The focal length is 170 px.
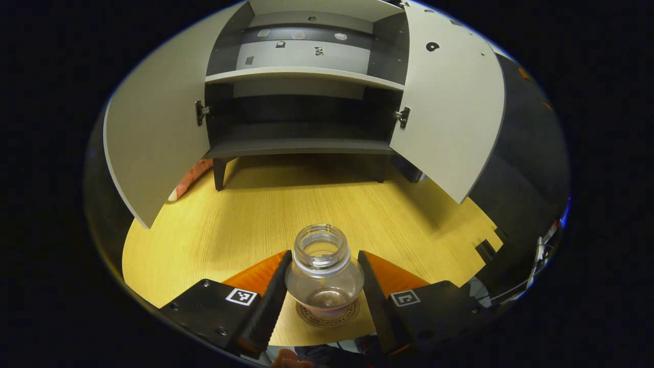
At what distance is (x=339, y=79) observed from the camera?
0.347 m

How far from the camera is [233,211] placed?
314mm

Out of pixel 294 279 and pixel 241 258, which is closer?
pixel 294 279

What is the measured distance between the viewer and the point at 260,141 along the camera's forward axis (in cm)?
33.2

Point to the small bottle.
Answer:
(324, 271)

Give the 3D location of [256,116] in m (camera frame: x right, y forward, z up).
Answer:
(-0.243, 0.479, 0.277)

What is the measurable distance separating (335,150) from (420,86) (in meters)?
0.254

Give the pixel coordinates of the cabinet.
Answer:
(301,76)

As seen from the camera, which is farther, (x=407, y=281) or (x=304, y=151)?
(x=304, y=151)

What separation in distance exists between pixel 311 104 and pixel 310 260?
55.5 cm

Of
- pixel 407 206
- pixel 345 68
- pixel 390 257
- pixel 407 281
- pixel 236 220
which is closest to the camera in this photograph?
pixel 407 281

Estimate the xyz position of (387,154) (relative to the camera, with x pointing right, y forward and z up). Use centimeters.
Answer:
(14.4, 36.6, 8.8)

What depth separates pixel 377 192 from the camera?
1.341ft

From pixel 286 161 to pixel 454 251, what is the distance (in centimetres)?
54.6

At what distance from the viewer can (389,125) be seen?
38.6 cm

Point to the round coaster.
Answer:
(327, 313)

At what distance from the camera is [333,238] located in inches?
4.05

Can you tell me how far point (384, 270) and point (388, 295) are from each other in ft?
0.111

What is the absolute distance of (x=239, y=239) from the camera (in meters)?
0.261

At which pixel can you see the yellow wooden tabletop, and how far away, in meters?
(214, 230), 0.267 meters

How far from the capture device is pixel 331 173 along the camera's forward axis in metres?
0.467
